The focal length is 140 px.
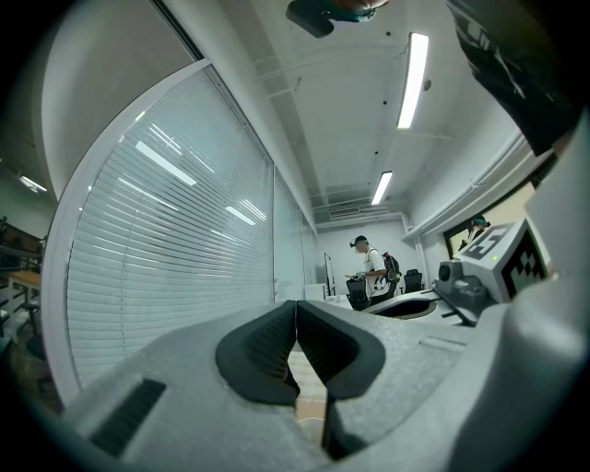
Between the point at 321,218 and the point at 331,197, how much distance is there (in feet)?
2.432

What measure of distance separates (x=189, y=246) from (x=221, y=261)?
17.8 cm

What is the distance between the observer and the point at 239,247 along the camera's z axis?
737 millimetres

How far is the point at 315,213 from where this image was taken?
4.196 m

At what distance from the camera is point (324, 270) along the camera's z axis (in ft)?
12.491

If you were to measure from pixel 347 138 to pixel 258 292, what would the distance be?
2.619m

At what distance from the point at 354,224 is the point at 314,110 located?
3.393 m

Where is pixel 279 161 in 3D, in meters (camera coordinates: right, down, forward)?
(-0.185, -0.862, 1.542)

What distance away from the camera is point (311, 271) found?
2.578m

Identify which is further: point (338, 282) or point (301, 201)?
point (338, 282)

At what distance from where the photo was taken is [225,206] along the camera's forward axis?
0.672m

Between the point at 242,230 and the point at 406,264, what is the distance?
14.878ft

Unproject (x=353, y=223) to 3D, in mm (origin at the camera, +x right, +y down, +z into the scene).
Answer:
(1714, -310, 3914)

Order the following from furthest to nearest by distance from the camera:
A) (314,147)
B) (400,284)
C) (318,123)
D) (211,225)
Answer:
(400,284) → (314,147) → (318,123) → (211,225)

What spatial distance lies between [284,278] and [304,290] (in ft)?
2.519

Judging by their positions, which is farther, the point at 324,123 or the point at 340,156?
the point at 340,156

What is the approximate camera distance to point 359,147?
220.4 centimetres

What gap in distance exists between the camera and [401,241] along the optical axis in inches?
142.78

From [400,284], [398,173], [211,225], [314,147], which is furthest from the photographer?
[400,284]

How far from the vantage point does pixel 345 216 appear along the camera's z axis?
3.825 meters

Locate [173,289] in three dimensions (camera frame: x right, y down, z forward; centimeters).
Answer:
(-39.7, 18.3, 35.1)

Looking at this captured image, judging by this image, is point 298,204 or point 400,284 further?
point 400,284

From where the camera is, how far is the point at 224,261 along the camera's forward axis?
2.008 ft
